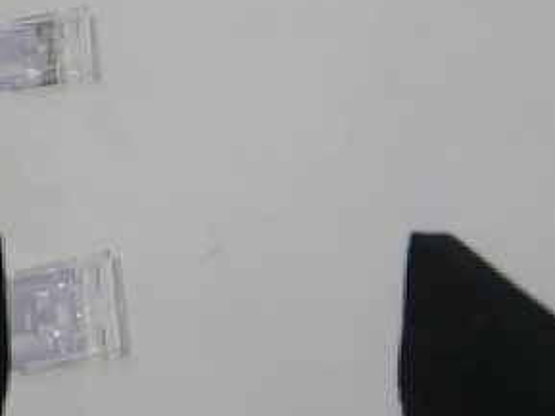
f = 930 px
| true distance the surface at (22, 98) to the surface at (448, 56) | 7.3 in |
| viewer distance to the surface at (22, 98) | 15.4 in |
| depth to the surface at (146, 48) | 16.0 in |
